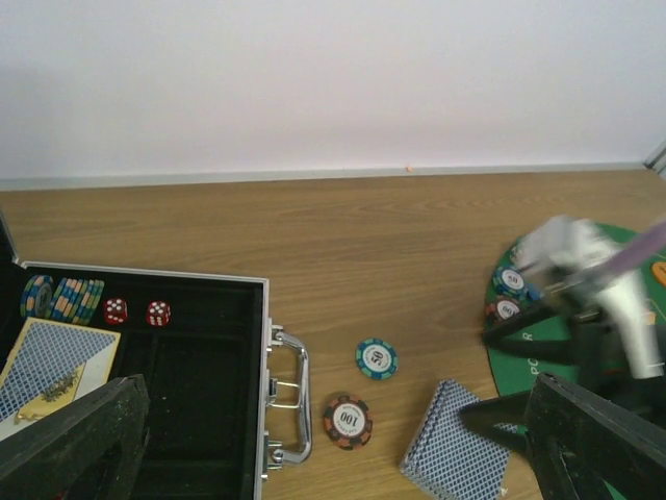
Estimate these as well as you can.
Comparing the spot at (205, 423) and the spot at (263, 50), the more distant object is the spot at (263, 50).
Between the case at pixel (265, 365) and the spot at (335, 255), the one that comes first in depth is the case at pixel (265, 365).
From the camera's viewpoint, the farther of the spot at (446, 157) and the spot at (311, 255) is the spot at (446, 157).
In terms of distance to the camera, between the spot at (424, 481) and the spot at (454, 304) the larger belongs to the spot at (454, 304).
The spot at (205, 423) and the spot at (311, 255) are 20.0 centimeters apart.
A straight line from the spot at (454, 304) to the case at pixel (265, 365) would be 22.2 centimeters long.
